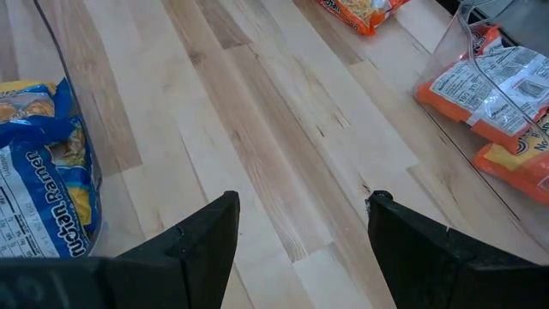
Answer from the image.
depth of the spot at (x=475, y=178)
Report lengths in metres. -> 0.298 metres from the camera.
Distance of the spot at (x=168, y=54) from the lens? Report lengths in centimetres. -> It's roughly 34.4 centimetres from the lens.
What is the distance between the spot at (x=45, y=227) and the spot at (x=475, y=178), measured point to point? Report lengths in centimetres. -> Around 38.5 centimetres, point to point.
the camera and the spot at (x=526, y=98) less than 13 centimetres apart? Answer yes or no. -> no
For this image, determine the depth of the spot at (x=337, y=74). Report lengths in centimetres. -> The camera is 35.2 centimetres from the spot at (x=337, y=74).
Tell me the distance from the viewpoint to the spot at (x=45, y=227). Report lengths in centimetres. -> It's roughly 18.3 centimetres from the lens.
